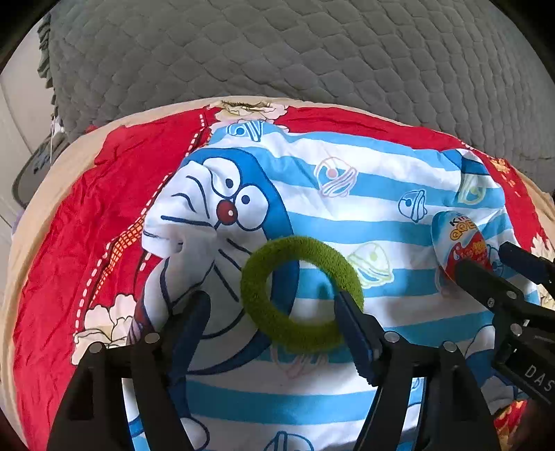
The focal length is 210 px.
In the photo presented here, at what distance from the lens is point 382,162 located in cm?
15.3

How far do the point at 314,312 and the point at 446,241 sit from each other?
118mm

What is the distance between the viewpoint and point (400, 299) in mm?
136

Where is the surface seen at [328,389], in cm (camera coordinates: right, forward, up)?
(3.4, 10.8, -9.6)

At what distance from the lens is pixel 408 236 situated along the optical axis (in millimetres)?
161

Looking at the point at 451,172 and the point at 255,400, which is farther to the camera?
the point at 451,172

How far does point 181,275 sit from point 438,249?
0.602 feet

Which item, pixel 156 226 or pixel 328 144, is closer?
pixel 156 226

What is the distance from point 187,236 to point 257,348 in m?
0.082

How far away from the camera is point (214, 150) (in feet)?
0.508

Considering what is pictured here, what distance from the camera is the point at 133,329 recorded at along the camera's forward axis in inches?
3.14

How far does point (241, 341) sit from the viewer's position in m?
0.127

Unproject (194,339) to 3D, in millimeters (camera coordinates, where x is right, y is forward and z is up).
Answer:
(-37, 87, -47)

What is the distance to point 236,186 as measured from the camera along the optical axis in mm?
149

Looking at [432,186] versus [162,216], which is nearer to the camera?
[162,216]

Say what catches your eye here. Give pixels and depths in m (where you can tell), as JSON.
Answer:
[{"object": "blue-and-white striped cartoon cloth", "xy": [347, 215], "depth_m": 0.171}, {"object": "towelling ring", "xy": [301, 294]}]

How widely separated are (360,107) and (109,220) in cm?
42.2

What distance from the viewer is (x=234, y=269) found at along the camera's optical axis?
5.94 inches
